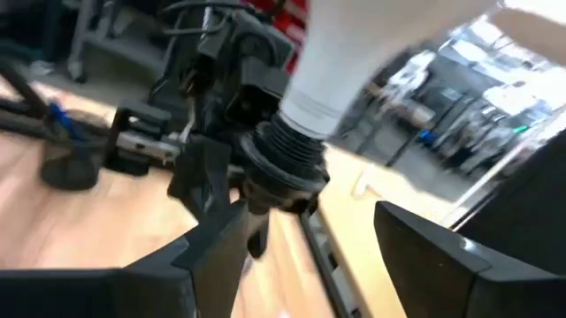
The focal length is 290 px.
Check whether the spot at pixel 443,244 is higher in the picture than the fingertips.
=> No.
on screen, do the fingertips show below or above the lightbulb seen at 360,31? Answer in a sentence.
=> The fingertips appear below the lightbulb seen at 360,31 in the photo.
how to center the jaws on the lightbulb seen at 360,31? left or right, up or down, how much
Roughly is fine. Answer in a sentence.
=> To point right at the lightbulb seen at 360,31, I need to shift 23 millimetres right and 65 millimetres up.
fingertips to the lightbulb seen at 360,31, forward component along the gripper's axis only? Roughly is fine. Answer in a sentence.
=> The forward distance from the fingertips along the gripper's axis to the lightbulb seen at 360,31 is 42 millimetres.
